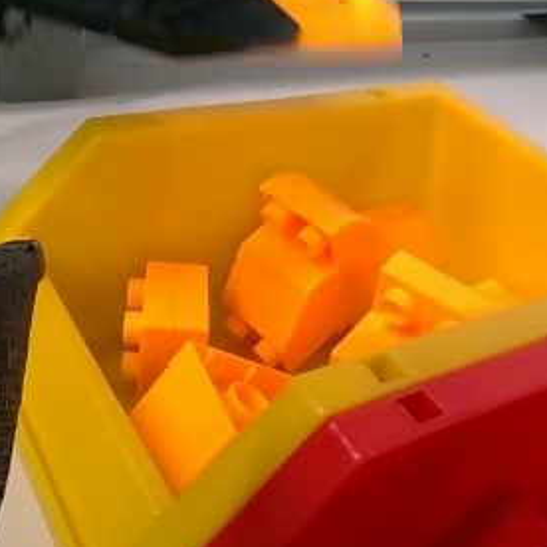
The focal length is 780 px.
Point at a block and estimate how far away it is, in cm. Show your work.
Location: (167, 304)
Opposite edges: (123, 327), (206, 331)
Size in the image = √((206 − 123)² + (331 − 327)²) = 83 px
Actual size ≈ 2.3 cm
Depth = focal length × actual size / size in the image = 780 × 2.3 / 83 = 21.6 cm
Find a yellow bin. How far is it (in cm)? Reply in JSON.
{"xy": [139, 187], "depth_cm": 22.5}
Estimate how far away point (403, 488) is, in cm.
14.3
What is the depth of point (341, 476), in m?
0.130
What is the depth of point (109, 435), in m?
0.162
